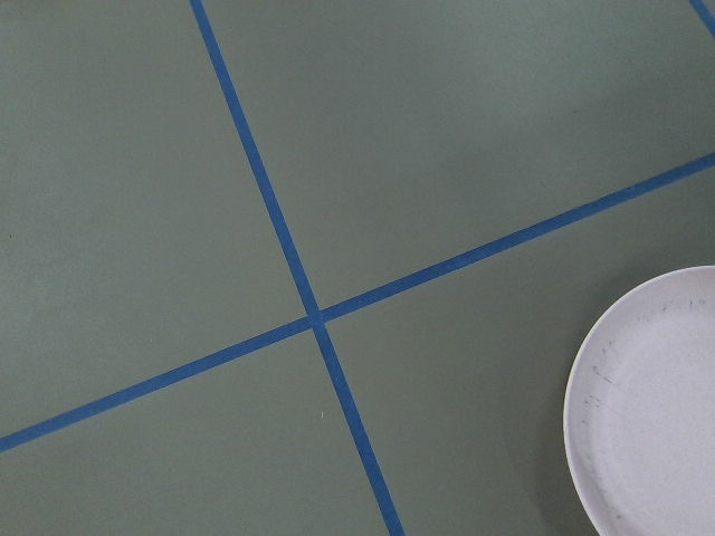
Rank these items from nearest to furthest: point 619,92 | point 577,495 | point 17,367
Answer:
point 577,495
point 17,367
point 619,92

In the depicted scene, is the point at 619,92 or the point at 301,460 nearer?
the point at 301,460

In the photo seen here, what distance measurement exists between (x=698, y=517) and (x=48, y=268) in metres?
0.509

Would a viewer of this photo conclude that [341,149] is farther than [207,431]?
Yes

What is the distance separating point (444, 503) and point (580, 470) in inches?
3.68

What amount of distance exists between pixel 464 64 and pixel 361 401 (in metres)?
0.289

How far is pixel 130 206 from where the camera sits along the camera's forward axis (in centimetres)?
42.2

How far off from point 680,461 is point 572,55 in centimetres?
32.4

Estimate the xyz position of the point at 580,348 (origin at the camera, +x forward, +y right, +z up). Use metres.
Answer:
(0.354, 0.151, -0.053)

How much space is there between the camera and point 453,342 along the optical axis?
1.262 feet

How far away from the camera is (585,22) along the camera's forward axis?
0.440m

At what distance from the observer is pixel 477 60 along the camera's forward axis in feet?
1.434

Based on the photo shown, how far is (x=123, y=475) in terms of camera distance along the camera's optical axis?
0.374m

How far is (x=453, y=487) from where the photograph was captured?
362 millimetres

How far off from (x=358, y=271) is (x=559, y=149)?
0.189 meters

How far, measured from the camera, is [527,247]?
1.306 feet

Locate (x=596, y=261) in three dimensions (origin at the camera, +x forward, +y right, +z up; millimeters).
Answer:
(394, 180, 7)

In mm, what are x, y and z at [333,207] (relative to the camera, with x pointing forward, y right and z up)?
(413, -20, 51)

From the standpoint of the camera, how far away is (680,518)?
0.347m

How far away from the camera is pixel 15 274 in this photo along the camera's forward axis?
0.414 m

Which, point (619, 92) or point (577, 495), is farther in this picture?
point (619, 92)

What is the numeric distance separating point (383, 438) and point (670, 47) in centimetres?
39.5

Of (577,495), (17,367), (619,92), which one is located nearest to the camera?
(577,495)
